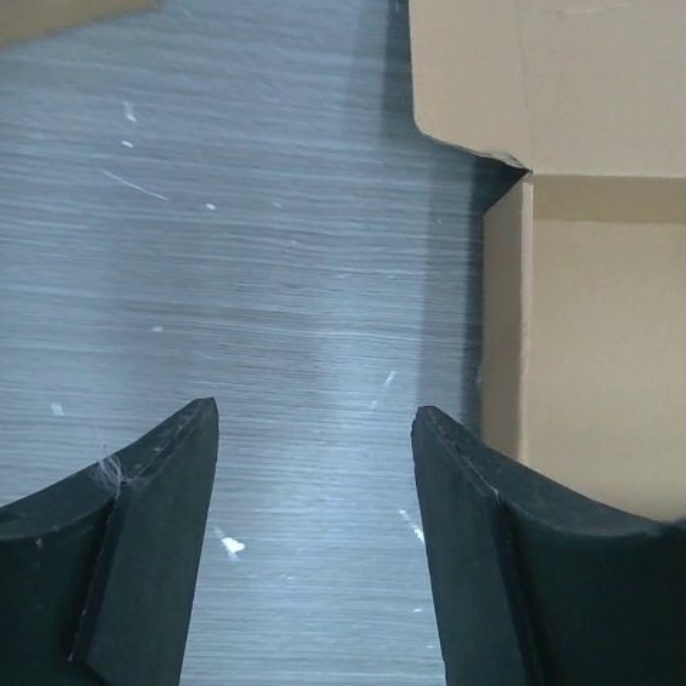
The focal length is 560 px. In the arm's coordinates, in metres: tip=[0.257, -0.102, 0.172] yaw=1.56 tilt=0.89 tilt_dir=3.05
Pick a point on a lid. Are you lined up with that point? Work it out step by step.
Lid: pixel (550, 86)
Spot straight below the gripper: (283, 377)
Error right in the picture ≈ 0.136 m
Error up in the picture ≈ 0.156 m
Picture right, in the arm's axes = (cos(yaw), sin(yaw)) = (cos(1.56), sin(1.56)) = (0.011, 1.000)
Picture up, in the arm's axes = (-sin(yaw), cos(yaw)) = (-1.000, 0.011)
Move = error right × picture right + error up × picture up = 0.136 × (0.011, 1.000) + 0.156 × (-1.000, 0.011) = (-0.155, 0.138) m
Target = tip + move = (0.257, -0.102) + (-0.155, 0.138) = (0.102, 0.036) m
Length of the move = √((-0.155)² + 0.138²) = 0.208 m
Lined up (within 0.02 m)? 0.208 ≥ 0.02, so no
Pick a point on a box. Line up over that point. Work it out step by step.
Box: pixel (629, 257)
Spot straight below the gripper: (283, 377)
Error right in the picture ≈ 0.202 m
Error up in the picture ≈ 0.072 m
Picture right, in the arm's axes = (cos(yaw), sin(yaw)) = (cos(1.56), sin(1.56)) = (0.011, 1.000)
Picture up, in the arm's axes = (-sin(yaw), cos(yaw)) = (-1.000, 0.011)
Move = error right × picture right + error up × picture up = 0.202 × (0.011, 1.000) + 0.072 × (-1.000, 0.011) = (-0.070, 0.203) m
Target = tip + move = (0.257, -0.102) + (-0.070, 0.203) = (0.187, 0.101) m
Length of the move = √((-0.070)² + 0.203²) = 0.215 m
Lined up before moving (within 0.02 m)? 0.215 ≥ 0.02, so no
